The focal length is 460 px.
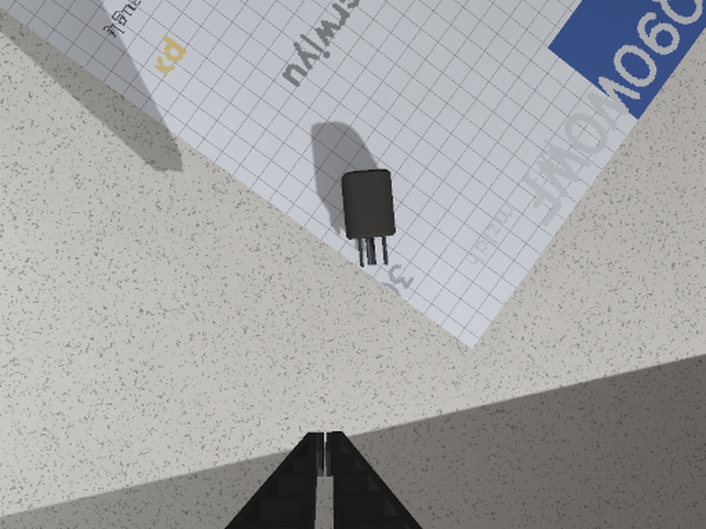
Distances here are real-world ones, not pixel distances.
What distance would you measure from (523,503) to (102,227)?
29.1cm

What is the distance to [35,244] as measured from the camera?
255 millimetres

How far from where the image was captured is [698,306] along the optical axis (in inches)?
10.97

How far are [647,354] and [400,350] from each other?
149 millimetres

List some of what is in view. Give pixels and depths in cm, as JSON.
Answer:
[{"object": "plug", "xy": [368, 210], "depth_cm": 23.3}]

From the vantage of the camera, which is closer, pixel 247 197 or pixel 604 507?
pixel 247 197

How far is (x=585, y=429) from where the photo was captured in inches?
10.94

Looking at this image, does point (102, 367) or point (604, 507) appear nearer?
point (102, 367)

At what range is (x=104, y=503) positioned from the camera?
0.866 ft

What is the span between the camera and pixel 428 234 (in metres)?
0.27

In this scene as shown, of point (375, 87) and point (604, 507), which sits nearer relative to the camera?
point (375, 87)

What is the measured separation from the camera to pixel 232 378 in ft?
0.87

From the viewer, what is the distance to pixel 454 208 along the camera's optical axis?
0.869ft

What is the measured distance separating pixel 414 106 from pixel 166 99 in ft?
0.45

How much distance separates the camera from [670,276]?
277 millimetres

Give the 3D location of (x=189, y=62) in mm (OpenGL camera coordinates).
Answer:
(-89, 110, -253)

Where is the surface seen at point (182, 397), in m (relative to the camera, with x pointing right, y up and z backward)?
(-0.097, -0.076, -0.264)

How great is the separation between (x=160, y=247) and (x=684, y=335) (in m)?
0.31
